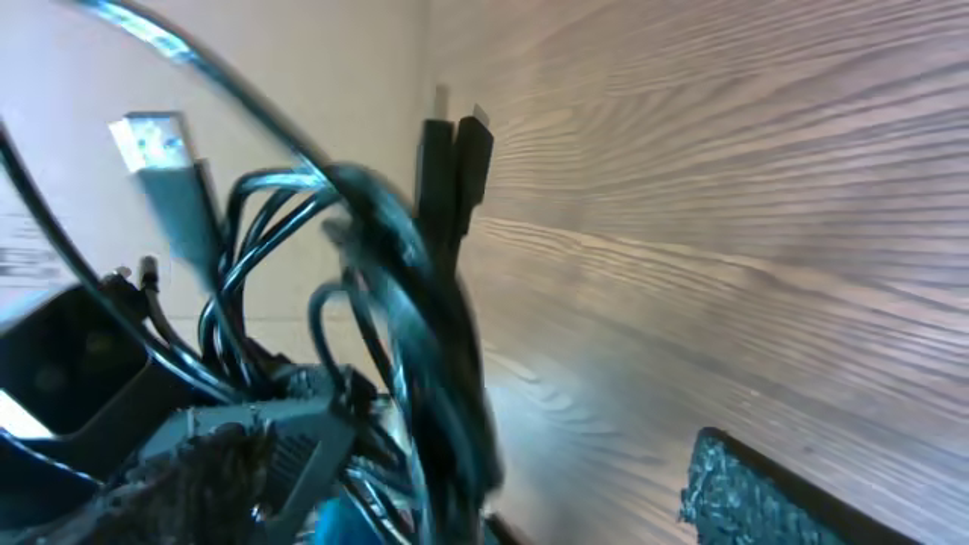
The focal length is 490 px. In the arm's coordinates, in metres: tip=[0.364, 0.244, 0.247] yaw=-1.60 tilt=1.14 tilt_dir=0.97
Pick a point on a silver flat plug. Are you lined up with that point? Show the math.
Silver flat plug: pixel (159, 146)
Going straight down, the gripper lands: right of the picture
Offset right in the picture ≈ -0.045 m
Offset up in the picture ≈ 0.064 m
Picture right, in the arm's axes = (cos(yaw), sin(yaw)) = (cos(-1.60), sin(-1.60)) = (-0.029, -1.000)
Picture up, in the arm's axes = (-sin(yaw), cos(yaw)) = (1.000, -0.029)
Move = offset right · picture right + offset up · picture up = -0.045 · (-0.029, -1.000) + 0.064 · (1.000, -0.029) = (0.065, 0.043) m
Goal = tip + move = (0.364, 0.244) + (0.065, 0.043) = (0.429, 0.287) m
Distance to move = √(0.065² + 0.043²) = 0.078 m
Lined up (within 0.02 m)? 0.078 ≥ 0.02, so no
